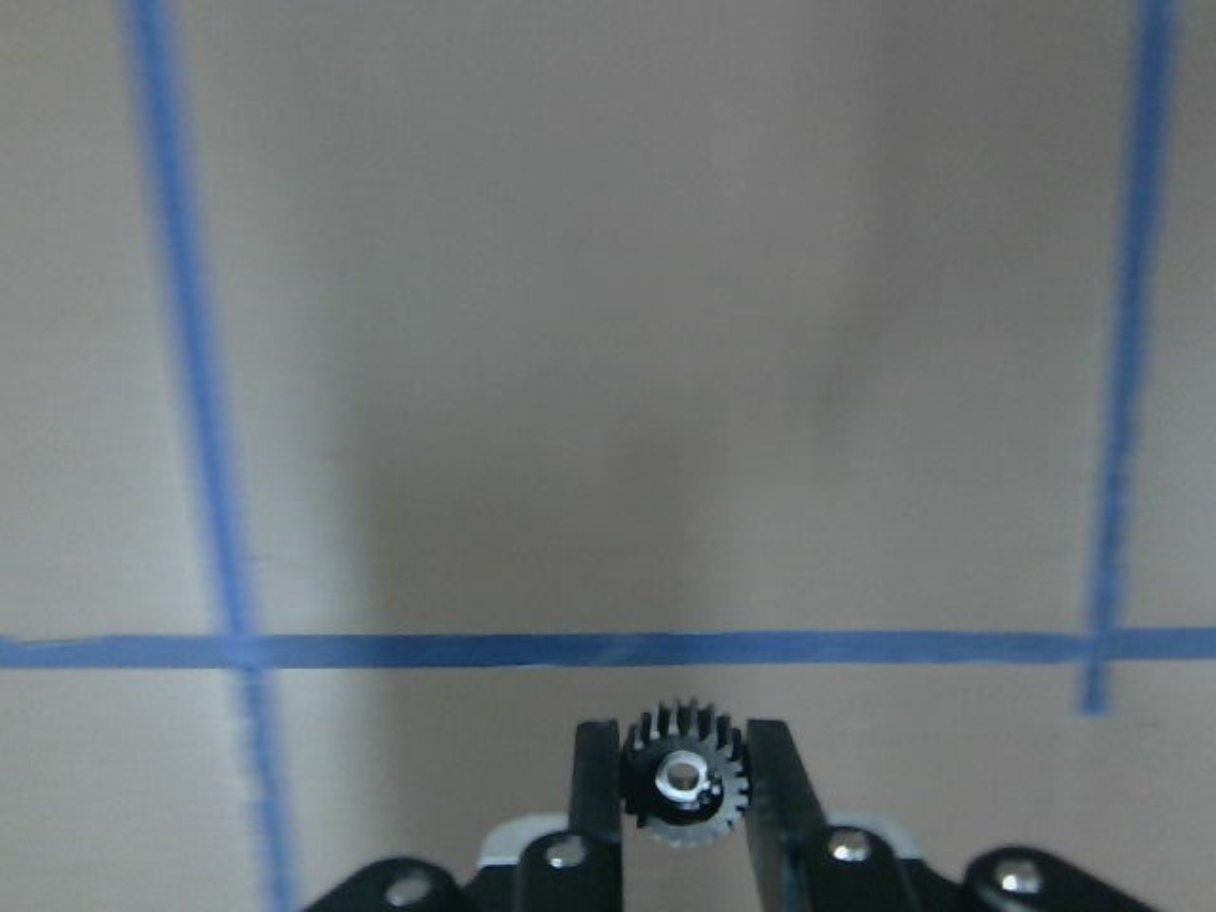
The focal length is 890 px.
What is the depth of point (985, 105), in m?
0.225
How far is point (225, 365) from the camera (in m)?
0.238
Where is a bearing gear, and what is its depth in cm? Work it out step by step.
Pixel: (681, 759)
Endpoints: (674, 702), (693, 847)
Apparent size = √((693 - 674)² + (847 - 702)²) = 146 px
True size ≈ 2.4 cm
Distance = focal length × true size / apparent size = 890 × 2.4 / 146 = 14.6 cm
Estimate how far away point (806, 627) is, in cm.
26.4
